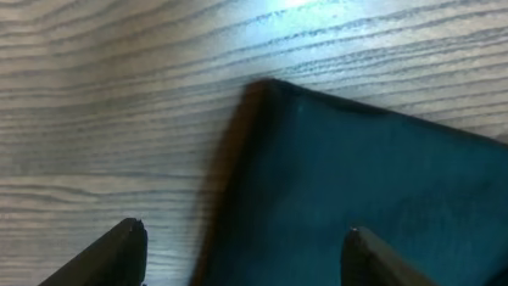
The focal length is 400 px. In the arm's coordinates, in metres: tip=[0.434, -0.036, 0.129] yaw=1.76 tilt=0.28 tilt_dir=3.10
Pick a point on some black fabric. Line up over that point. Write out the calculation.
Black fabric: pixel (502, 217)
Spot straight below the gripper: (230, 115)
Gap right in the picture ≈ 0.172 m
Gap up in the picture ≈ -0.065 m
Picture right, in the arm's axes = (cos(yaw), sin(yaw)) = (cos(1.76), sin(1.76)) = (-0.188, 0.982)
Picture up, in the arm's axes = (-sin(yaw), cos(yaw)) = (-0.982, -0.188)
Move = gap right × picture right + gap up × picture up = 0.172 × (-0.188, 0.982) + (-0.065) × (-0.982, -0.188) = (0.031, 0.181) m
Target = tip + move = (0.434, -0.036) + (0.031, 0.181) = (0.465, 0.145) m
Length of the move = √(0.031² + 0.181²) = 0.184 m
Lined up already (within 0.02 m)? 0.184 ≥ 0.02, so no
